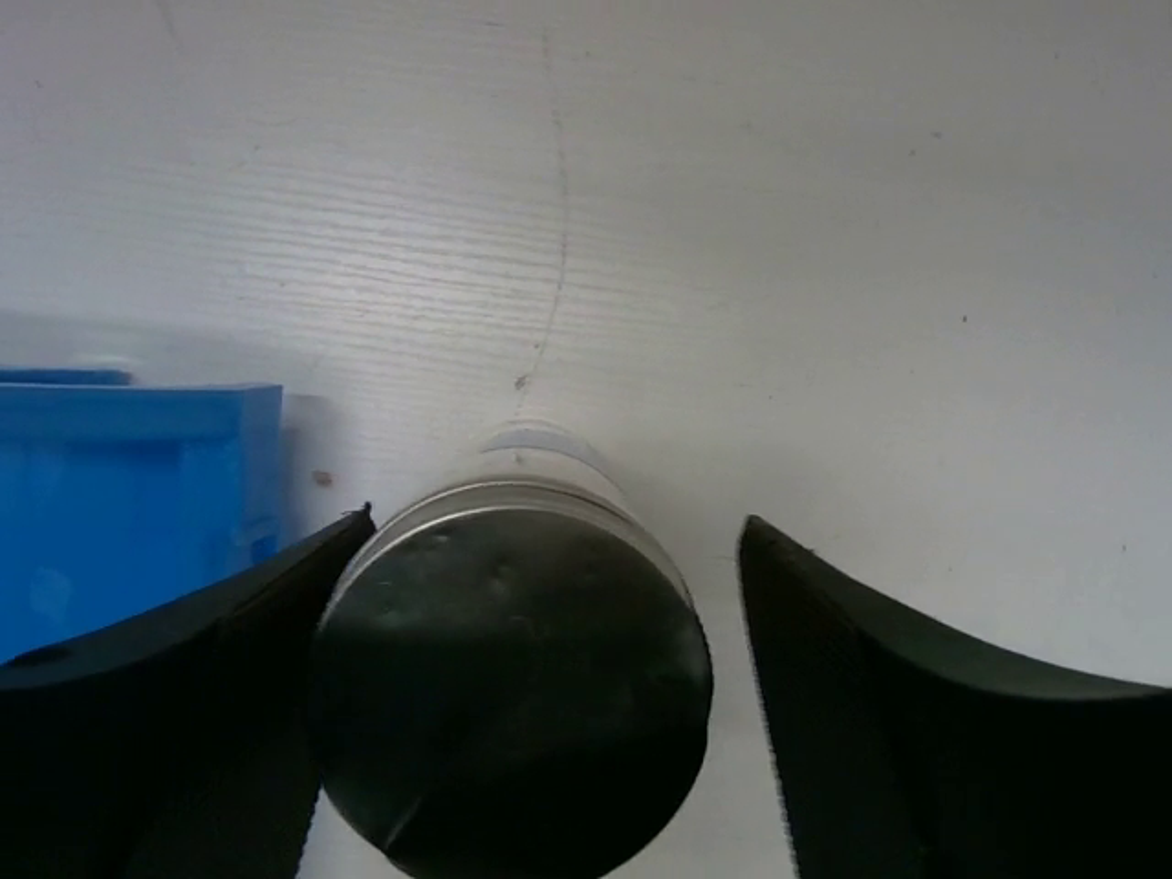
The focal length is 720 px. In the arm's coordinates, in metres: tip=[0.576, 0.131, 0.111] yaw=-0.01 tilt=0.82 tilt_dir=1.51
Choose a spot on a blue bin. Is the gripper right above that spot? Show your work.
Blue bin: pixel (140, 493)
Spot straight below the gripper: (556, 530)
Error right in the image ~ -0.137 m
Error up in the image ~ -0.004 m
Image right, in the arm's axes = (cos(yaw), sin(yaw)) = (cos(-0.01), sin(-0.01)) = (1.000, -0.010)
Image up, in the arm's axes = (-sin(yaw), cos(yaw)) = (0.010, 1.000)
Move = error right * image right + error up * image up = -0.137 * (1.000, -0.010) + (-0.004) * (0.010, 1.000) = (-0.137, -0.003) m
New position = tip + move = (0.576, 0.131) + (-0.137, -0.003) = (0.439, 0.128) m
Distance to move = sqrt((-0.137)**2 + (-0.003)**2) = 0.137 m
Lined up (within 0.02 m)? 0.137 >= 0.02, so no
